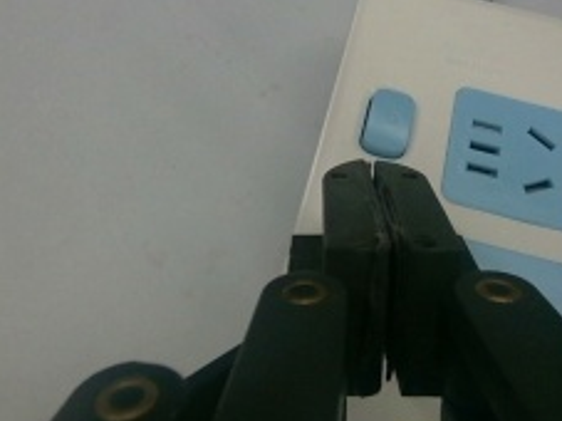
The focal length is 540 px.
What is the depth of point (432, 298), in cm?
7.4
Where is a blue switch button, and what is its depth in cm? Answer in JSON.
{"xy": [392, 107], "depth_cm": 13.5}
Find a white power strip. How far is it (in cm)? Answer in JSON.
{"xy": [464, 95], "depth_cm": 14.0}
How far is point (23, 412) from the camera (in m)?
0.127
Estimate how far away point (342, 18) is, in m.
0.187
